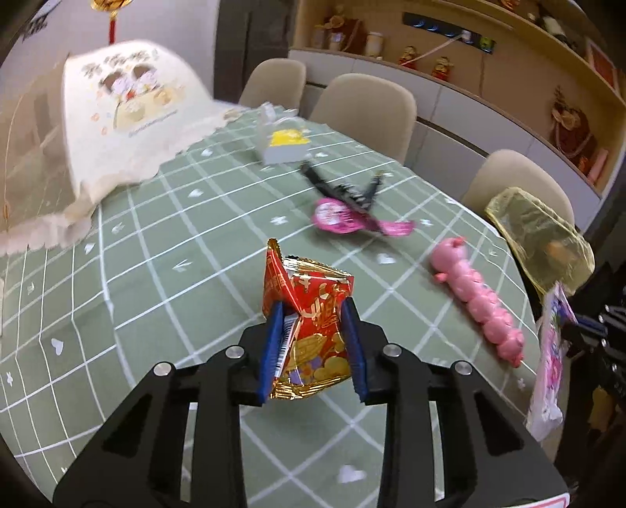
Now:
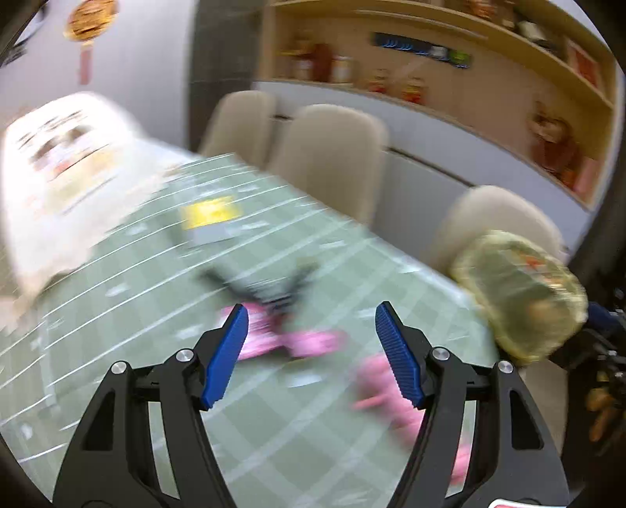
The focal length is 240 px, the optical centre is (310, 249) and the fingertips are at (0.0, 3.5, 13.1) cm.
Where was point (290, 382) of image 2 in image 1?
[375, 257]
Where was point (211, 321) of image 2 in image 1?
[294, 215]
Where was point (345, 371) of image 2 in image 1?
[416, 255]
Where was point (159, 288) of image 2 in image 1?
[237, 192]
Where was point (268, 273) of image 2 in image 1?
[347, 181]
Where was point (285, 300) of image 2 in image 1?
[362, 199]
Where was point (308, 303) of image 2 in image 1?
[379, 206]
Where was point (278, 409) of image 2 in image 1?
[371, 274]
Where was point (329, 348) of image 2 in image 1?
[404, 233]
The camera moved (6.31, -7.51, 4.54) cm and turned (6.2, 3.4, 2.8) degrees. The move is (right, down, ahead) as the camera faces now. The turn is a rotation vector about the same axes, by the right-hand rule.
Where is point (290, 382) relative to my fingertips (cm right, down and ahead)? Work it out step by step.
Same point in image 1: (375, 257)
Lens distortion: too large to triangulate
Depth ~ 17.0 cm
Right of the camera ~ -1.6 cm
Down from the camera ~ 10.6 cm
From the fingertips = (right, down, depth) - fingertips = (-1.6, 10.6, 17.0) - (0.0, 3.5, 13.1) = (-1.6, 7.1, 3.9) cm
Would closing now pinch that exact spot? no
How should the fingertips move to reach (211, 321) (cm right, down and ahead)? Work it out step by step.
Same point in image 1: (294, 215)
Lens distortion: too large to triangulate
Depth ~ 19.9 cm
Right of the camera ~ -9.0 cm
Down from the camera ~ 6.6 cm
From the fingertips = (right, down, depth) - fingertips = (-9.0, 6.6, 19.9) - (0.0, 3.5, 13.1) = (-9.0, 3.1, 6.8) cm
Would closing now pinch that exact spot? no
